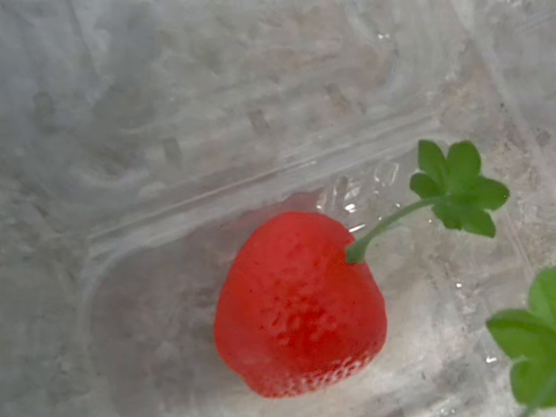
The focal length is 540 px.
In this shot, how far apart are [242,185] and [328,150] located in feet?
0.083

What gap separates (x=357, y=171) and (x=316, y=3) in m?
0.047

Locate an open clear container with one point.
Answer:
(116, 274)

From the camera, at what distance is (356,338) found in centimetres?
12.8

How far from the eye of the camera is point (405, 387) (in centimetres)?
15.9

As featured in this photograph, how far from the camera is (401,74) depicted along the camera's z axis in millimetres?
160

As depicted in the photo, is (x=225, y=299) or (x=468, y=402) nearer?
(x=225, y=299)

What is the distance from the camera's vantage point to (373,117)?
0.159 m

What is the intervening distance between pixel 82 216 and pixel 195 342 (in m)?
0.041

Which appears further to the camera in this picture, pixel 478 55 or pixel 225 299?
pixel 478 55

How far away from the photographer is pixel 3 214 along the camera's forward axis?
15.2cm

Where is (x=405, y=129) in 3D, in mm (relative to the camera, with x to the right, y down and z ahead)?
(39, -22, 160)

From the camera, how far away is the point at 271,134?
15.7 centimetres

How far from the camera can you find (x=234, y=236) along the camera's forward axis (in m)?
0.156

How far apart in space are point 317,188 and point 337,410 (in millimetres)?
59

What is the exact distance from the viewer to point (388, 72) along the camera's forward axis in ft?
0.523

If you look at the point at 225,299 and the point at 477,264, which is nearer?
the point at 225,299

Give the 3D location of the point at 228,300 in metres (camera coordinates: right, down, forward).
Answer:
(-0.010, 0.020, 0.139)
